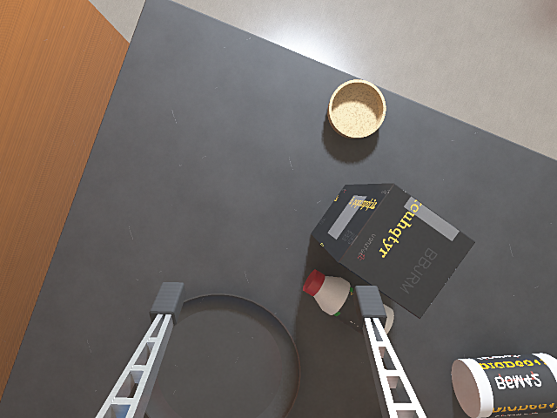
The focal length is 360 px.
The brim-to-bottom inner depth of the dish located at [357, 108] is 0.6 in.
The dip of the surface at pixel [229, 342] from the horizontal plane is 0°.
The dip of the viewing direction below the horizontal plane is 86°.
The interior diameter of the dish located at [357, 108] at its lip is 2.5 in.
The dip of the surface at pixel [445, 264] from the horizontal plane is 0°.
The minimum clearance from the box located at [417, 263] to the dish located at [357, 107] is 2.3 in.
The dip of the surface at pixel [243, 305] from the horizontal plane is 27°.
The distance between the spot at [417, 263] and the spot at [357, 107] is 9.2 in.
